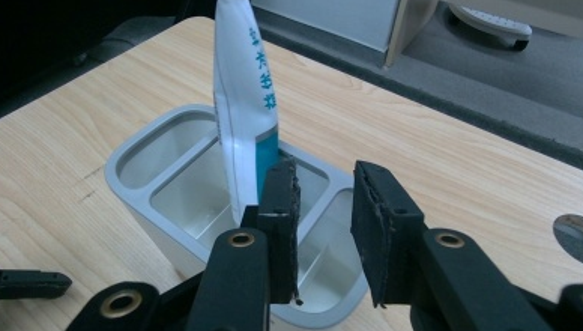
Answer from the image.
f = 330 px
Query: What distance separates point (404, 158) from the camera?
(a) 52.8 cm
(b) 33.1 cm
Result: b
Query: Estimate how far from the lens point (220, 53) is.
(a) 45.5 cm
(b) 26.2 cm
(c) 15.1 cm
Result: c
Query: For point (403, 78) and point (160, 224), which is farther from the camera?
(a) point (160, 224)
(b) point (403, 78)
Result: b
Query: what depth is point (14, 229) at
(a) 178.9 cm
(b) 96.2 cm
(c) 51.7 cm
(d) 27.8 cm
Result: d
Query: How far away does point (38, 112) sit from the point where this was shot?
(a) 37.2 cm
(b) 26.4 cm
Result: a
Query: Measure point (403, 78) to point (220, 53), straight line.
(a) 209.2 cm
(b) 464.4 cm
(c) 311.7 cm
(d) 140.4 cm
Result: d
Query: Could you tell me how far apart point (110, 56) and point (38, 112) really are?
(a) 134.9 cm
(b) 95.2 cm
Result: a
Query: please estimate depth for point (110, 56)
(a) 663.3 cm
(b) 152.1 cm
(c) 317.6 cm
(d) 72.8 cm
Result: b
